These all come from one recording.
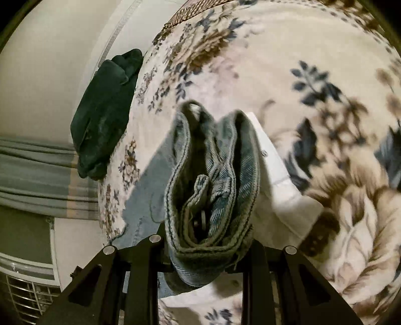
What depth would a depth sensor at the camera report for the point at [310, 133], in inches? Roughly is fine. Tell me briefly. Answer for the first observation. Depth: 6 inches.
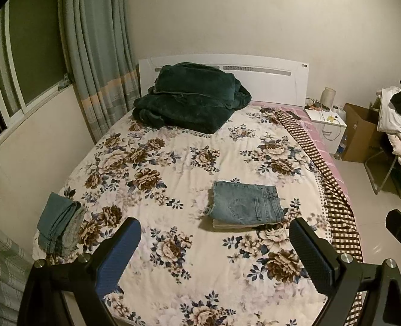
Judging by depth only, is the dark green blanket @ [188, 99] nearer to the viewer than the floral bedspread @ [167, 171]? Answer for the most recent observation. No.
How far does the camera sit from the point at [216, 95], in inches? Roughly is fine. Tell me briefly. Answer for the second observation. Somewhere near 63 inches.
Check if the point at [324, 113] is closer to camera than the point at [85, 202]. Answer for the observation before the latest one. Yes.
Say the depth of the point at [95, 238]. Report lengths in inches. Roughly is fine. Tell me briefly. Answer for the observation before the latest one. 48 inches, roughly.
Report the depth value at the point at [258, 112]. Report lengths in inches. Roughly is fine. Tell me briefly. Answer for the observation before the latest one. 8 inches.
